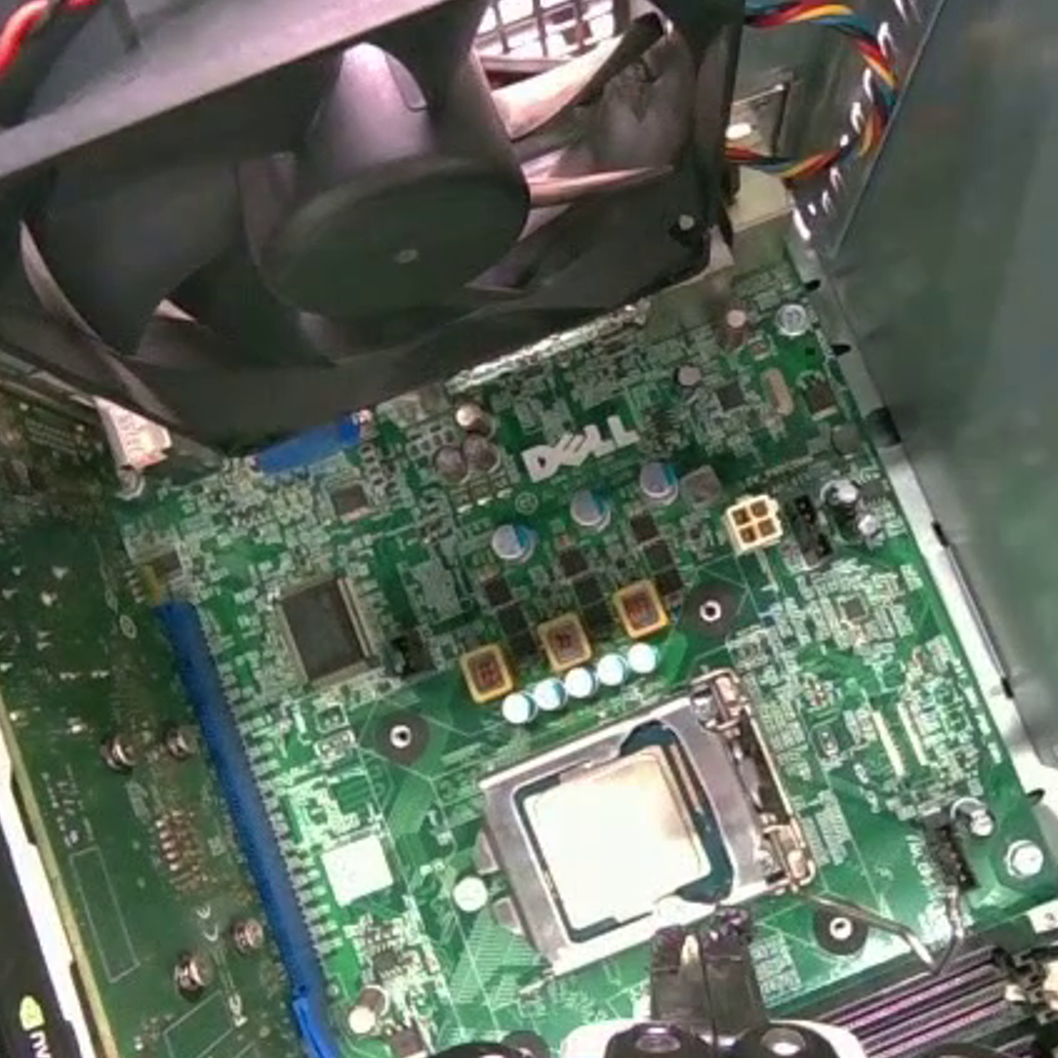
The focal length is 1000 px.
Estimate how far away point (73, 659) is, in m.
0.176
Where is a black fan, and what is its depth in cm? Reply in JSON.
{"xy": [358, 221], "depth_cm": 12.2}
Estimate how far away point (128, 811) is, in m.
0.174
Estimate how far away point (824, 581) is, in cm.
22.5
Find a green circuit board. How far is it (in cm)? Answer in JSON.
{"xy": [493, 506], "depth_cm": 22.8}
